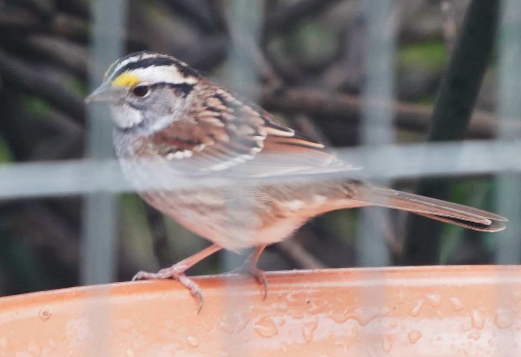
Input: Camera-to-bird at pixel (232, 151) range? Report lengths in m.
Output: 0.427 meters.
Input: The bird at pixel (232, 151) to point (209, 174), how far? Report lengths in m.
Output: 0.014 meters.
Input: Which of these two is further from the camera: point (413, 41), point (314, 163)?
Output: Point (413, 41).
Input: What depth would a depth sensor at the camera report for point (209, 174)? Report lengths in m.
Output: 0.419 meters.
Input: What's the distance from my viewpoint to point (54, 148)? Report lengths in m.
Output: 0.597 meters.
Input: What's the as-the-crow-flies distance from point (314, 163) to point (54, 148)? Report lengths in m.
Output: 0.226 meters.
